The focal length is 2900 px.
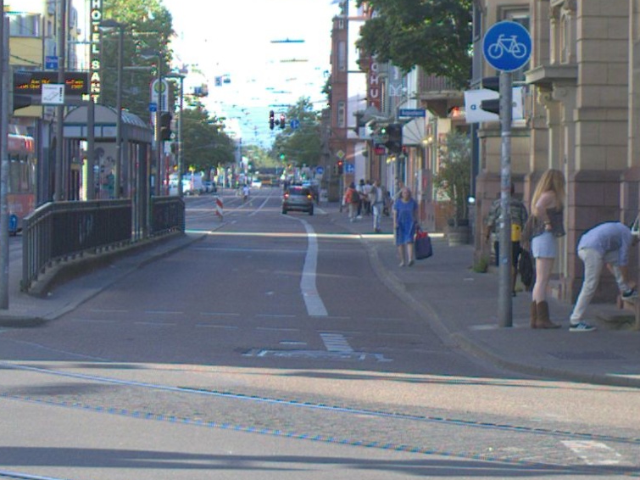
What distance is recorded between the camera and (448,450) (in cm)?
1648

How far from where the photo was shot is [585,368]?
82.6ft

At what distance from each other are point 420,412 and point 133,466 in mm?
4190

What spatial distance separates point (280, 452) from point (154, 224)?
4324cm

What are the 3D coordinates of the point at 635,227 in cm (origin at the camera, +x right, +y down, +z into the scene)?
(341, -13, 3149)

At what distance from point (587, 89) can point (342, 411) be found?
816 inches

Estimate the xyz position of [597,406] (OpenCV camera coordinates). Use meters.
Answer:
(1.94, 1.16, 20.36)

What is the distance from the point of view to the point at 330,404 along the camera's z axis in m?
19.6

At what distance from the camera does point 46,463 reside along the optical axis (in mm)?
15410

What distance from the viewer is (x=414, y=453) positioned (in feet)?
54.3

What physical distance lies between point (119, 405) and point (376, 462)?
149 inches

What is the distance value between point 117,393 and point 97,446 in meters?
3.67

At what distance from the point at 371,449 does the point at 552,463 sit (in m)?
1.20

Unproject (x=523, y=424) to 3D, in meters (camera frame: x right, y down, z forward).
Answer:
(1.29, 1.16, 18.47)

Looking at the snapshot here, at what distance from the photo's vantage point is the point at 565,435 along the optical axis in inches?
697

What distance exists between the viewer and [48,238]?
37.4 meters

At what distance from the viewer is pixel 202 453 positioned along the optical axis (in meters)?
16.3

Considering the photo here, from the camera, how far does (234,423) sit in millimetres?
18164
